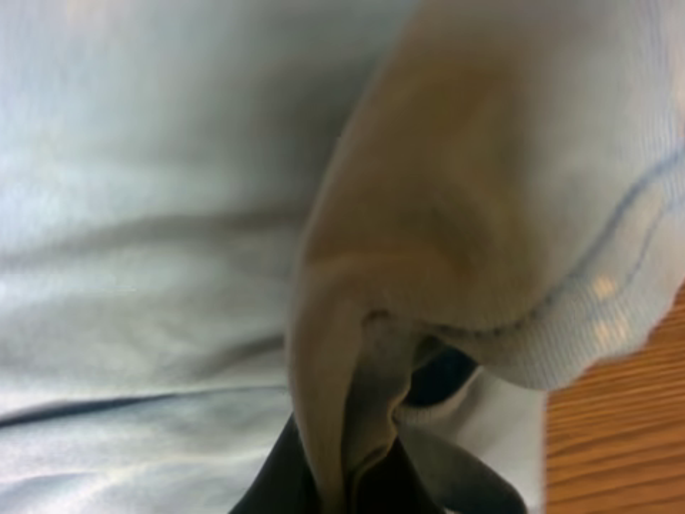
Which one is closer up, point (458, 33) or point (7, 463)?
Point (458, 33)

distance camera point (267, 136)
About 0.12 m

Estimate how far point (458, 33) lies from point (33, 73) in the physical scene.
About 0.10 m

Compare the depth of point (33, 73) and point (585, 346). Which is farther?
Point (585, 346)

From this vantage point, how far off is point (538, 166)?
About 0.13 m

